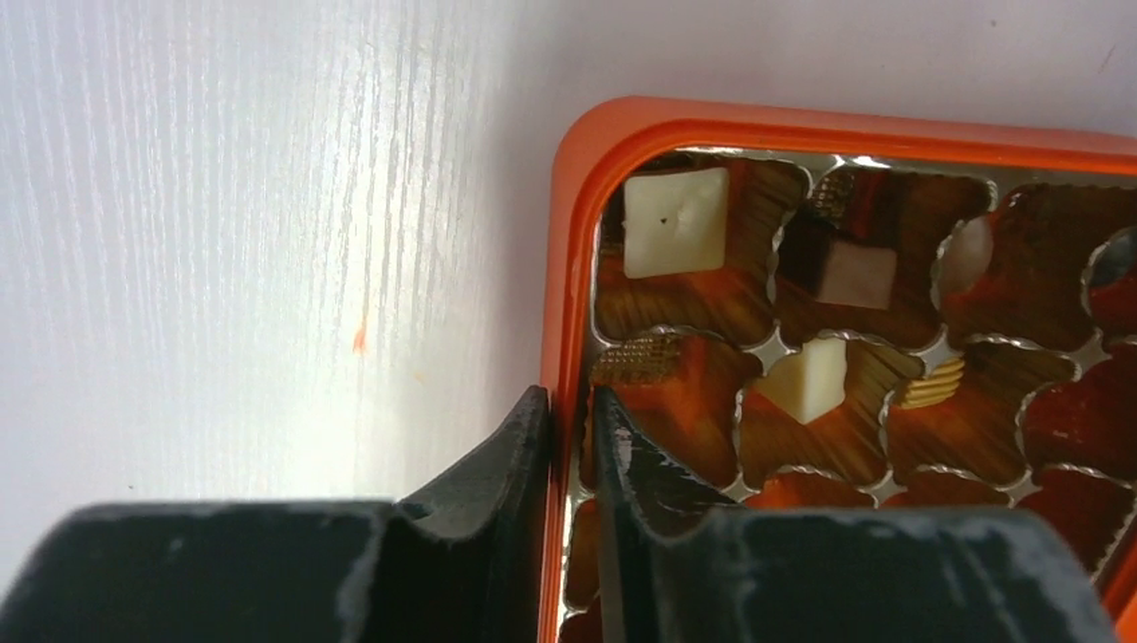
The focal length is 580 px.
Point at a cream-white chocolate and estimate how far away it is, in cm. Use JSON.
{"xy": [673, 201], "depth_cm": 14.1}
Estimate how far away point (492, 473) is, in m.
0.09
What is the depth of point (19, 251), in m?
0.15
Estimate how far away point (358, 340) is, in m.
0.17
